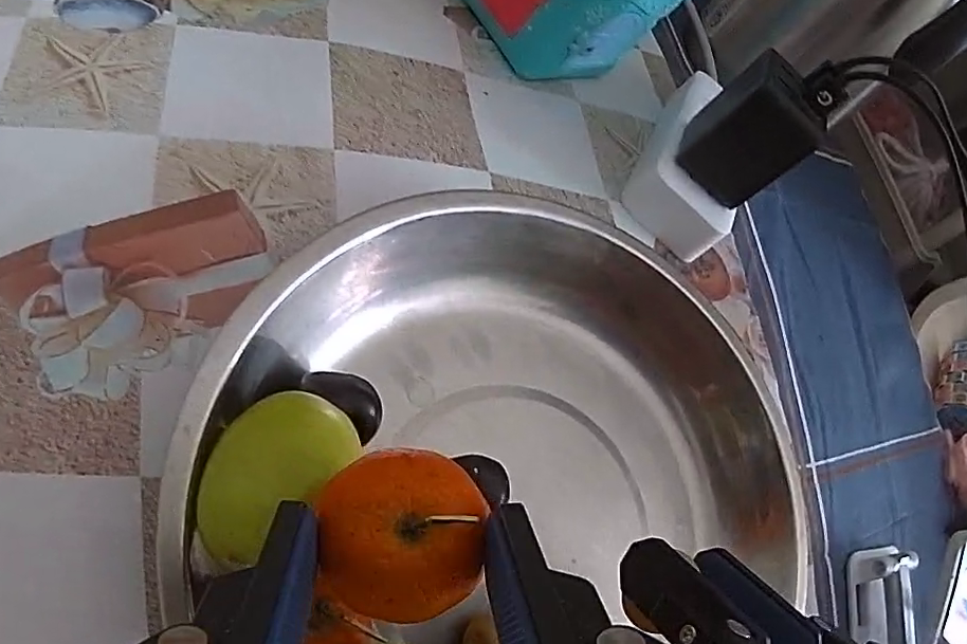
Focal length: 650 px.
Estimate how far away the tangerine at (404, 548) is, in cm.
13.1
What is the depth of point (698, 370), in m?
0.238
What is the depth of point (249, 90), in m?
0.234
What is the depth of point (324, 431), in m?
0.154
